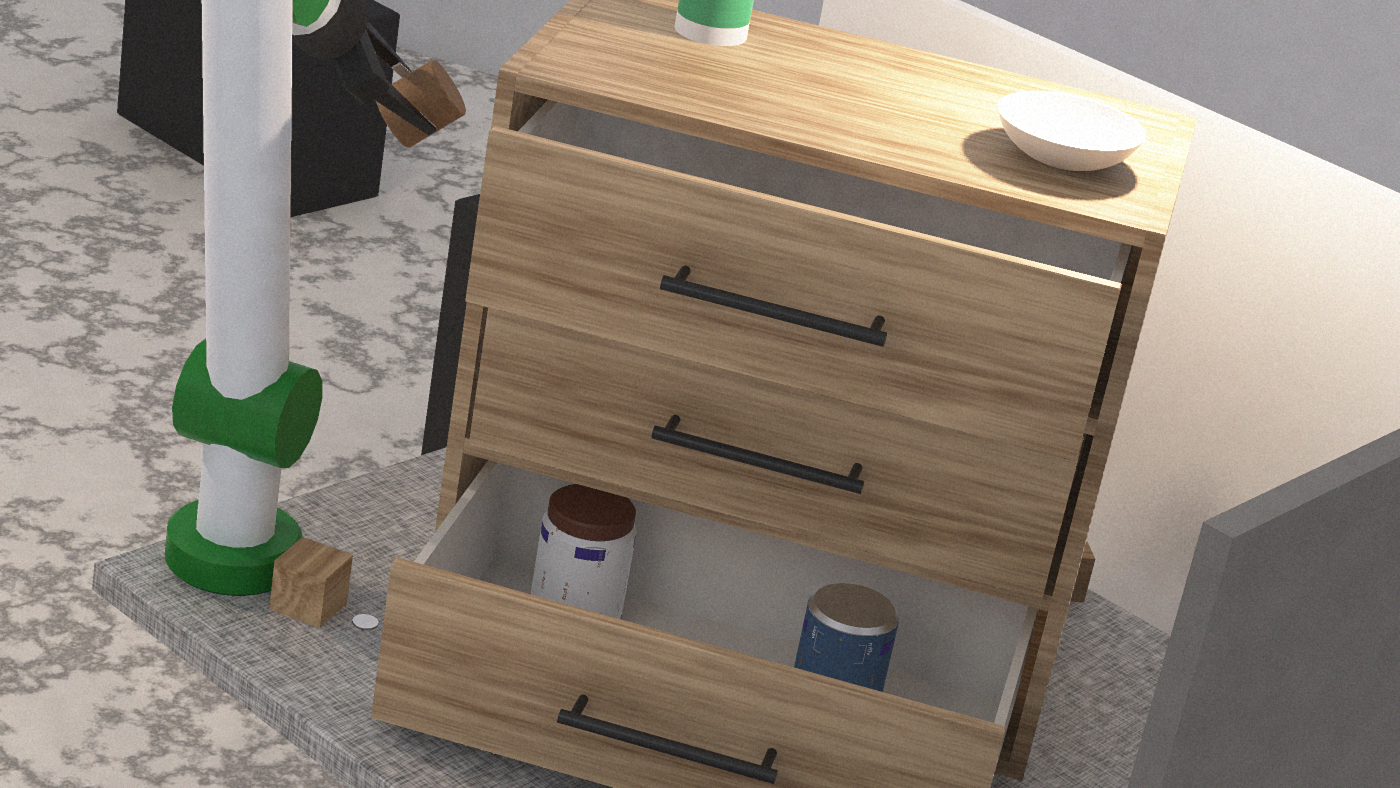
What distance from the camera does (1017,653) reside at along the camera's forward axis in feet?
7.11

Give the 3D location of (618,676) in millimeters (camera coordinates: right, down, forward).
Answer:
(-61, 212, 2072)

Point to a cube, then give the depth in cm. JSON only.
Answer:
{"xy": [310, 582], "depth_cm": 225.9}

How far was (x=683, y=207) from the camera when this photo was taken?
6.624ft

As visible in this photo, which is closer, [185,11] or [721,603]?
[721,603]

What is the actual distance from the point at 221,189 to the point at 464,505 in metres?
0.33

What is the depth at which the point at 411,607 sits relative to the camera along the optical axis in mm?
2092

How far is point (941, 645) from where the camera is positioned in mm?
2309

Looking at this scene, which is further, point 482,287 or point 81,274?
point 81,274

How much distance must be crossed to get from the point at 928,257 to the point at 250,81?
0.52 meters

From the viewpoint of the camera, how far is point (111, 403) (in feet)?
13.81

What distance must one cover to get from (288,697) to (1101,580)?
2.838 ft

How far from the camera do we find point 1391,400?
2.40 m

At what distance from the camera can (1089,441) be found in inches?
94.60

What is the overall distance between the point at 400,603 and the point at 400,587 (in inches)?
0.55

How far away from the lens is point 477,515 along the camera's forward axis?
89.79 inches

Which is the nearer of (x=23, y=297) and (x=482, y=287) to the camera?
(x=482, y=287)

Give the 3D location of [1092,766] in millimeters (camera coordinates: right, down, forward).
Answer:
(324, 307, 2279)

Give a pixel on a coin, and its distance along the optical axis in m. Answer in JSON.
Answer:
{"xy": [365, 622], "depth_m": 2.288}
